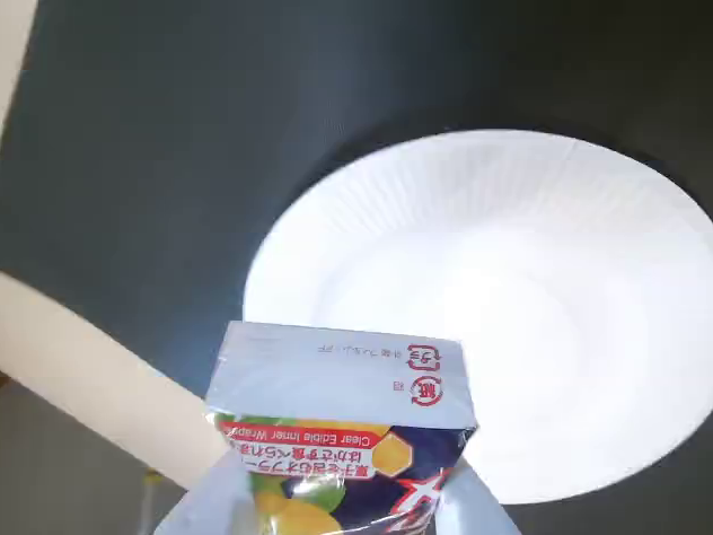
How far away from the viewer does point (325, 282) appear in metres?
0.140

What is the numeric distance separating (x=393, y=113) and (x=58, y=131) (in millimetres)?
112

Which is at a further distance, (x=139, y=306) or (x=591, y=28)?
(x=139, y=306)

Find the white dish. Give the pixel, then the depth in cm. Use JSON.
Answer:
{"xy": [524, 304], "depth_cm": 14.0}

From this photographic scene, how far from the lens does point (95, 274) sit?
0.534 ft

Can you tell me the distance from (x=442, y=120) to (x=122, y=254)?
131mm

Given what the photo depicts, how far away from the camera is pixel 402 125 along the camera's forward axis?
0.375ft

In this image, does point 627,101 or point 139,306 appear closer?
point 627,101

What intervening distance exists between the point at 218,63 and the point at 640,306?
14.7 cm

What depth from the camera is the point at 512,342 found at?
150mm

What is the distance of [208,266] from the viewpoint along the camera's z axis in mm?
151

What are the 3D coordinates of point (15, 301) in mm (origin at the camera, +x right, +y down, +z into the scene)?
(-172, 17, 183)

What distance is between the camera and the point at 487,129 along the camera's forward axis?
0.367 feet

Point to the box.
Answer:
(339,431)

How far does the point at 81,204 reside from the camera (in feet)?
0.469

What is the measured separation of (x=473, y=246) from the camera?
129 mm

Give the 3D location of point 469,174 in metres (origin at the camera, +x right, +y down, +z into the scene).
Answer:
(0.031, -0.025, 0.112)

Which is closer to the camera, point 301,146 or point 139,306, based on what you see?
point 301,146

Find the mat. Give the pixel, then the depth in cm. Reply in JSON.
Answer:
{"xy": [161, 143], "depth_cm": 12.5}
